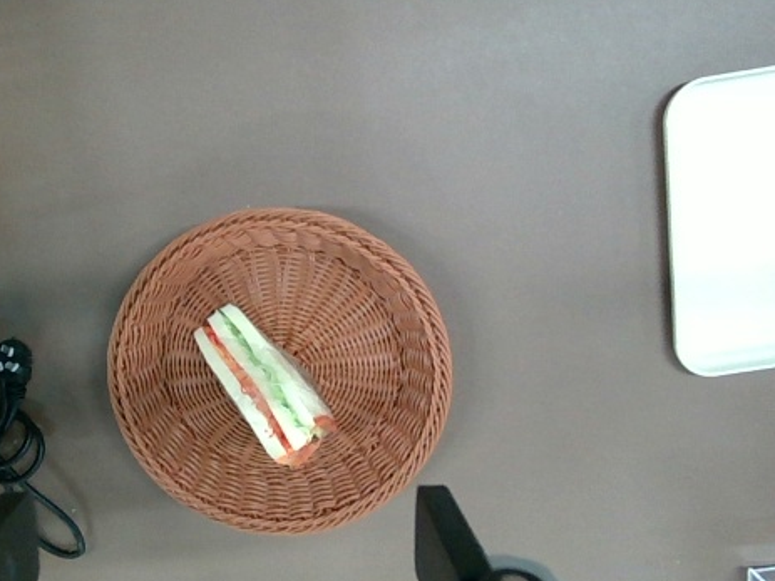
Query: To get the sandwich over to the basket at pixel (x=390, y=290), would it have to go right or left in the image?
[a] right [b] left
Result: a
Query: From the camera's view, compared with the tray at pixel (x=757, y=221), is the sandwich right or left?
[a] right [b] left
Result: b
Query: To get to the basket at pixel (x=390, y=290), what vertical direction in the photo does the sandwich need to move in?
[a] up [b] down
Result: a
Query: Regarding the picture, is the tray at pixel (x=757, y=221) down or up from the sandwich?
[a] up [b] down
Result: a
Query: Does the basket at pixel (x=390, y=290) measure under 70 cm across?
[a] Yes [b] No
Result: a
